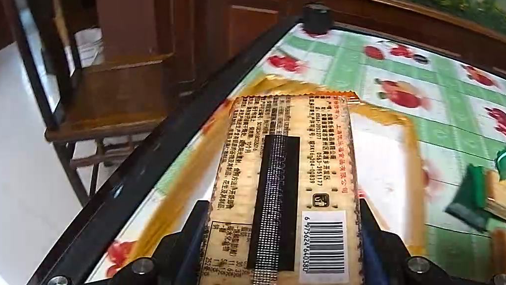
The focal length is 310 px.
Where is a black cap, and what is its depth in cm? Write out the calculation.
Location: (317, 18)
Endpoints: (301, 19), (333, 19)
Span in pixels = 333 - 301 = 32 px
Real span: about 6.7 cm
Distance = focal length * real span / span in pixels = 310 * 6.7 / 32 = 64.9 cm
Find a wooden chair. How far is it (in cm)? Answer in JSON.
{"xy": [107, 99], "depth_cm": 82.2}
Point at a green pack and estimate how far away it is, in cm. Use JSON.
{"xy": [473, 199], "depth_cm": 27.1}
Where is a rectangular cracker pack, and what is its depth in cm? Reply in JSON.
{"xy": [283, 194], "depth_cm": 10.8}
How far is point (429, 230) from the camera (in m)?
0.247
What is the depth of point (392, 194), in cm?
27.7
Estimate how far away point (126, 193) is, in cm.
23.7
